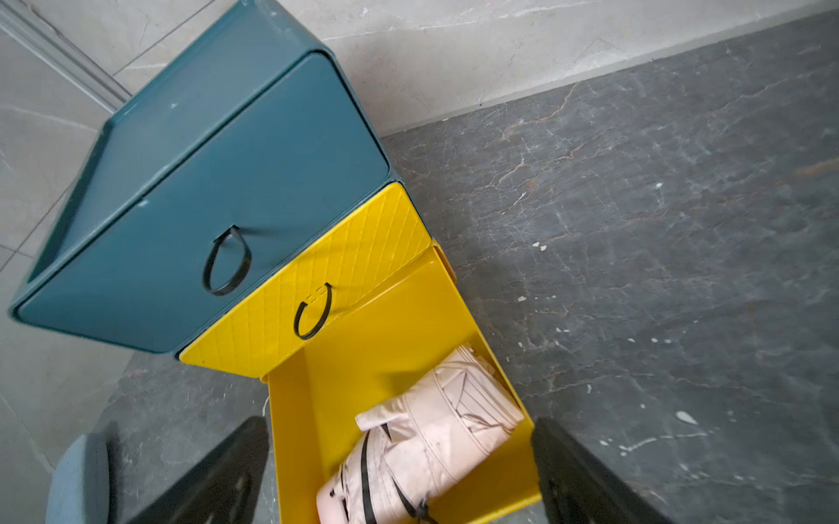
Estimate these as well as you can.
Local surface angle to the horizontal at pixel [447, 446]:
8 degrees
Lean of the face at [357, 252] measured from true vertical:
1 degree
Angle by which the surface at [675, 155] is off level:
0 degrees
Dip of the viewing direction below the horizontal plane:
53 degrees
